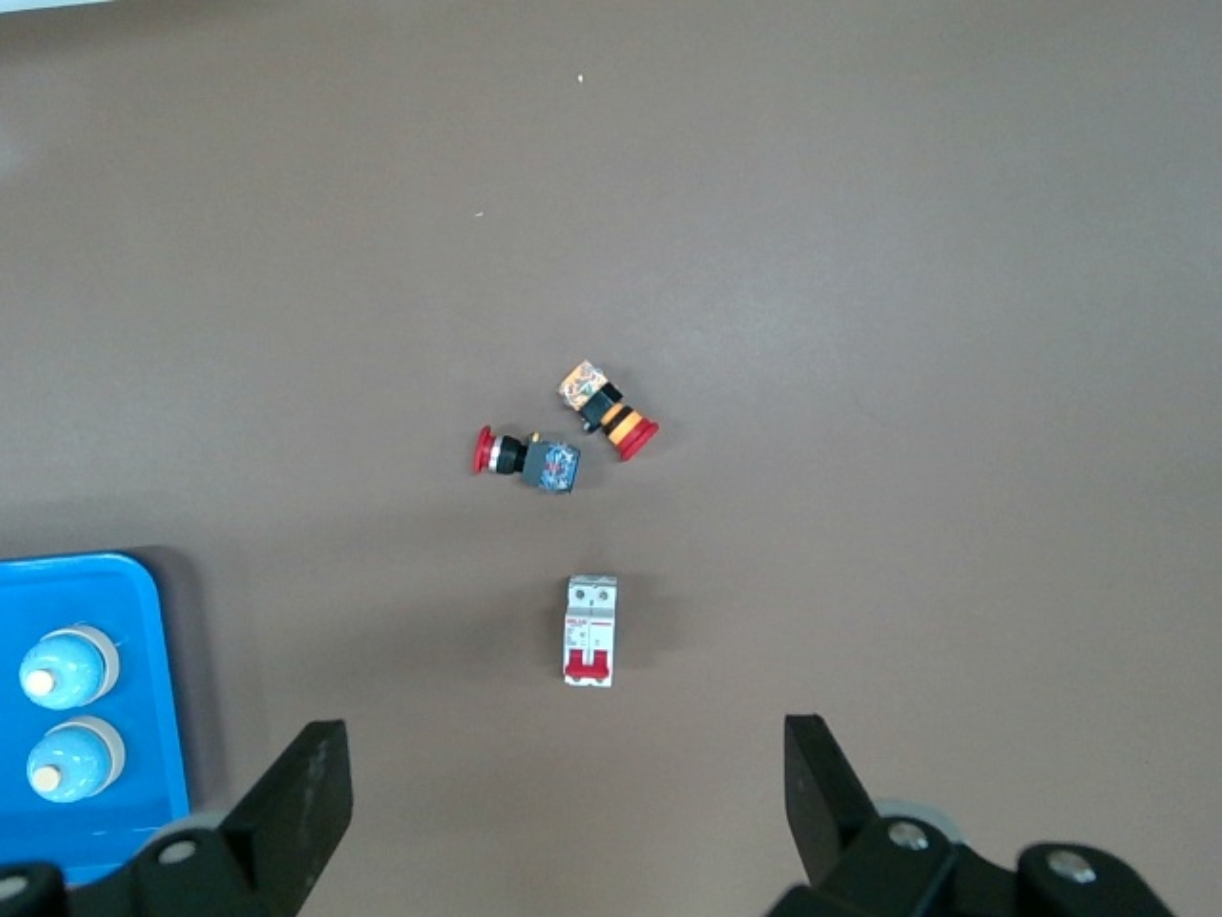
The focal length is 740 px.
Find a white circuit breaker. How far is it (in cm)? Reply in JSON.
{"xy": [592, 593], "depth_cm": 54.8}
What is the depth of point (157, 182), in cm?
56.7
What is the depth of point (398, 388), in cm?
57.8
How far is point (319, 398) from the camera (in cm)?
58.0
